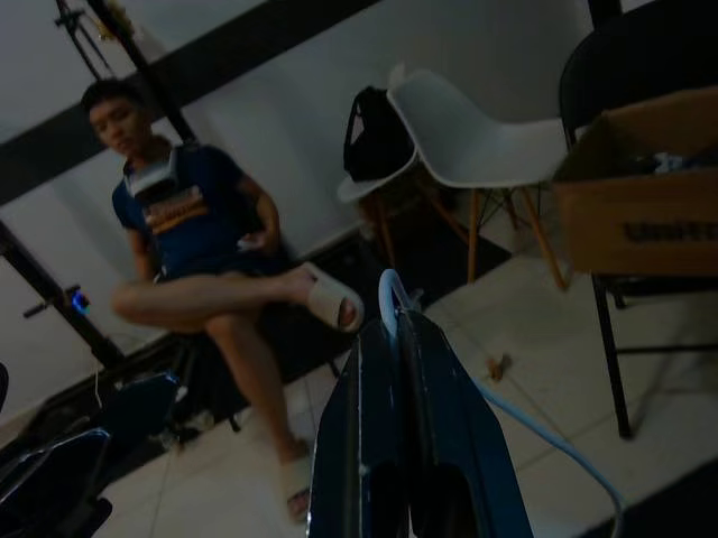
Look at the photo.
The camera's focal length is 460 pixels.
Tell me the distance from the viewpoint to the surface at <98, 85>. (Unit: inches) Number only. 51.9
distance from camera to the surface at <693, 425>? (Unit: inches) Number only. 33.6
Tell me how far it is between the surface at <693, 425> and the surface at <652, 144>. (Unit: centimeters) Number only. 53.8
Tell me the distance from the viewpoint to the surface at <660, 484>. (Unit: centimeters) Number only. 80.4
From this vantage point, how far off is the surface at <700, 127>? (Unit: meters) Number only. 0.819
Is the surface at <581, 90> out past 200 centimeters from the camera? no
